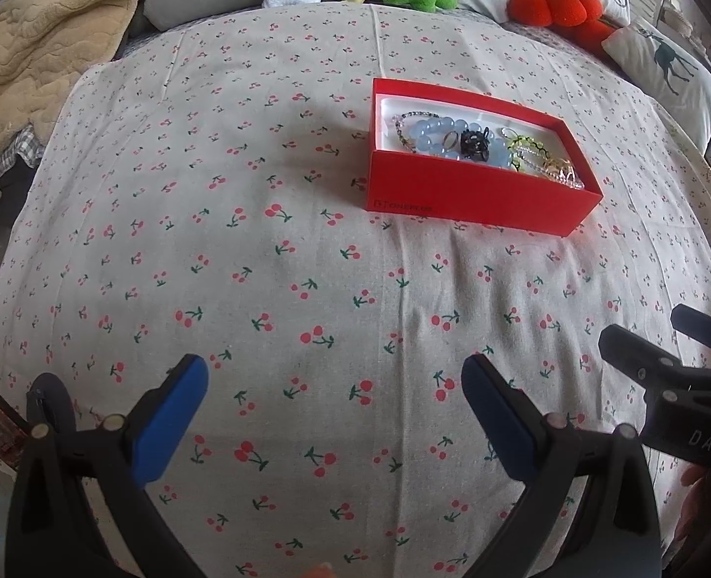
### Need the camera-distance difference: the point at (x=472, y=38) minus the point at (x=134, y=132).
5.0 cm

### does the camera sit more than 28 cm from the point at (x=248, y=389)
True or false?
false

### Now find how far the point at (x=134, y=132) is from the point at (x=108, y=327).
24.8 cm

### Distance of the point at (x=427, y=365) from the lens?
16.3 cm

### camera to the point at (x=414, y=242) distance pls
19.4 cm

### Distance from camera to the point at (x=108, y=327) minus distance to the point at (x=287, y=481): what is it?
3.1 cm

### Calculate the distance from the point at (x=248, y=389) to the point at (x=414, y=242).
13.5 cm

